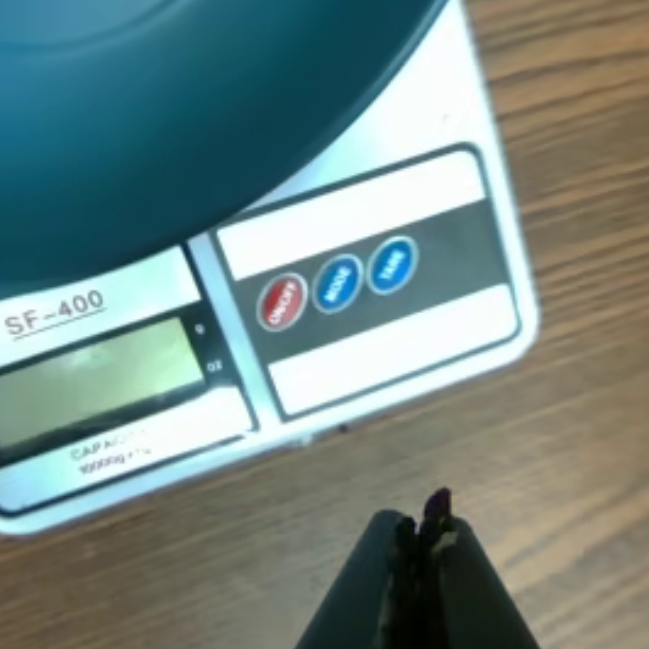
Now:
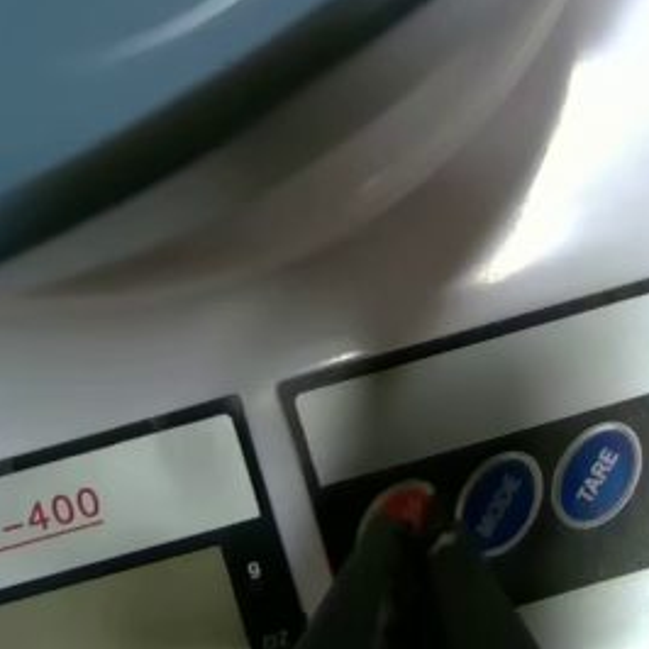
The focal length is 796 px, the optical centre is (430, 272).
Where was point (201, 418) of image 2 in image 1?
[163, 249]
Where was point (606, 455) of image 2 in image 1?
[396, 253]
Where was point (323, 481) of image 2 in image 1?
[236, 277]
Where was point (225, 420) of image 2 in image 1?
[177, 249]
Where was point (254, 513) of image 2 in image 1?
[197, 297]
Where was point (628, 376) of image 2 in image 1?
[408, 211]
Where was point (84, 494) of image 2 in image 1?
[92, 293]
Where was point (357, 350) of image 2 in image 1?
[252, 202]
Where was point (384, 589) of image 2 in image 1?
on the gripper
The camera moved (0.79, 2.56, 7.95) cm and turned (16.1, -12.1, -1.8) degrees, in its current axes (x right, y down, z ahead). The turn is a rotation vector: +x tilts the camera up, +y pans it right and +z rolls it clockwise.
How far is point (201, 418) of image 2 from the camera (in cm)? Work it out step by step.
In image 1: (163, 249)
Lens distortion: small
Without the rotation = (163, 249) rotated by (-16.1, 12.1, 1.8) degrees = (333, 468)
Disparity in x = 333 - 201 = 132 px
Pixels from centre = 333 - 430 = -97 px
Depth = (focal length * move right - pixels from centre * move ahead) / disparity = (796 * 0.79 - (-97) * 7.95) / 132 = (628.84 - (-771.15)) / 132 = 1399.99 / 132 = 10.6 cm
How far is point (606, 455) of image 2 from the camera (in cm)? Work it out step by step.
In image 1: (396, 253)
Lens distortion: small
Without the rotation = (396, 253) rotated by (-16.1, 12.1, 1.8) degrees = (565, 485)
Disparity in x = 565 - 606 = -41 px
Pixels from centre = 565 - 430 = 135 px
Depth = (focal length * move right - pixels from centre * move ahead) / disparity = (796 * 0.79 - 135 * 7.95) / (-41) = (628.84 - 1073.25) / (-41) = -444.41 / (-41) = 10.8 cm
